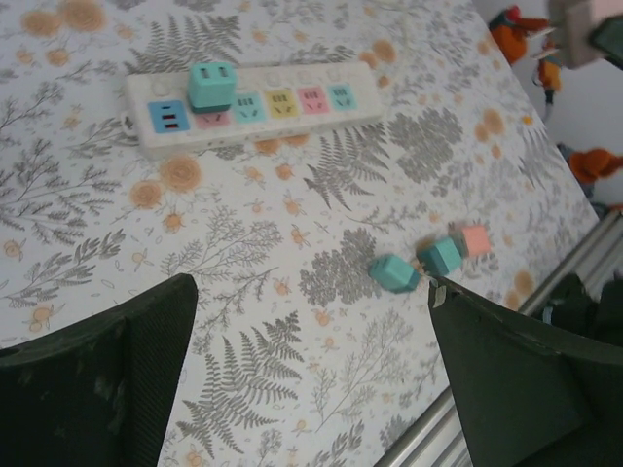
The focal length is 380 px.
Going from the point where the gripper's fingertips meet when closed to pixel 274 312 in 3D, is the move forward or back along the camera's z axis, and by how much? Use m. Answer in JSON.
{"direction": "forward", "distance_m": 0.259}

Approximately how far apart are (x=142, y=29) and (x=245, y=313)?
0.33 metres

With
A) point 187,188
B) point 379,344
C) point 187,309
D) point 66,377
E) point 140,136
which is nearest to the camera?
point 66,377

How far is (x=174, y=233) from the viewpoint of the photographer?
38.5 centimetres

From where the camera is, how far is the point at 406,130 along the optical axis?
0.54 m

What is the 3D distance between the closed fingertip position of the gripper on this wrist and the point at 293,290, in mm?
277

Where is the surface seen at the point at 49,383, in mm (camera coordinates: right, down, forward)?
(-46, 27, 67)

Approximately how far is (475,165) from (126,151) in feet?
1.60

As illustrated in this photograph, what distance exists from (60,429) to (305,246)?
0.37m

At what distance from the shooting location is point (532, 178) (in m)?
0.64

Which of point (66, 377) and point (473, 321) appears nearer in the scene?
point (66, 377)

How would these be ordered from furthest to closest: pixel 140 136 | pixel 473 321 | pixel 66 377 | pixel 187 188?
pixel 187 188 > pixel 140 136 > pixel 473 321 > pixel 66 377

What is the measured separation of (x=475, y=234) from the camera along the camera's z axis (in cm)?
51.3

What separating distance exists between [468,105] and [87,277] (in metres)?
0.59

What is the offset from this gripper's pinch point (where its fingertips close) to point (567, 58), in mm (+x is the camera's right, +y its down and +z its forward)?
(154, -124, 77)

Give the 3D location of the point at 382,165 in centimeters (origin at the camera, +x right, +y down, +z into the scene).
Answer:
(10.0, -9.2, 51.1)

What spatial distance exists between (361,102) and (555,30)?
27.9 cm

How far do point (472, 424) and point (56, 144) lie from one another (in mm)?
406

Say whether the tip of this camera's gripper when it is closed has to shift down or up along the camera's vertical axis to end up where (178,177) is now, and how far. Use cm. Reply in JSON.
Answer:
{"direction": "up", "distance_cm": 7.8}

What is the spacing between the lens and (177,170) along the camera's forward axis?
401mm

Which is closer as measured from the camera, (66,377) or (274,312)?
(66,377)

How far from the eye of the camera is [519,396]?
0.08 metres

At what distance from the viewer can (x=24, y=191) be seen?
1.119ft

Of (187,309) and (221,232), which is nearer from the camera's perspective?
(187,309)

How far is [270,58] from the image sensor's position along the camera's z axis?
0.48m

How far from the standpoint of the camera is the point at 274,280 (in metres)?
0.42

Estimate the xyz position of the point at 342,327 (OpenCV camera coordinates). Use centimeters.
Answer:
(3.9, 10.7, 43.6)
